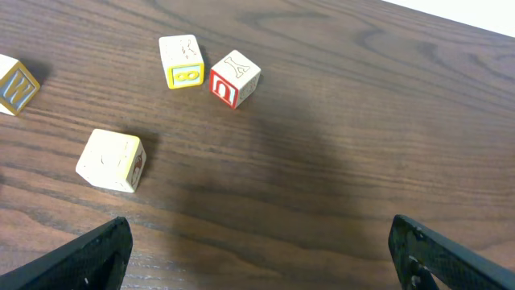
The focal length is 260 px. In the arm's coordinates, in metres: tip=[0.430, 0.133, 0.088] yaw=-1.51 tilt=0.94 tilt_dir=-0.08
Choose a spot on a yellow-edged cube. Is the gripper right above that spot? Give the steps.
Yellow-edged cube: at (18, 83)
Going straight down, the gripper lands at: (227, 261)
Offset right in the picture ≈ -0.155 m
Offset up in the picture ≈ 0.107 m
Picture right, in the arm's axes = (cos(yaw), sin(yaw)) = (cos(-1.51), sin(-1.51)) = (0.061, -0.998)
Picture up, in the arm's axes = (-sin(yaw), cos(yaw)) = (0.998, 0.061)
Move = offset right · picture right + offset up · picture up = -0.155 · (0.061, -0.998) + 0.107 · (0.998, 0.061) = (0.097, 0.161) m
Target = tip + move = (0.430, 0.133) + (0.097, 0.161) = (0.527, 0.294) m
Distance to move = √(0.097² + 0.161²) = 0.188 m
Lined up (within 0.02 m)? 0.188 ≥ 0.02, so no
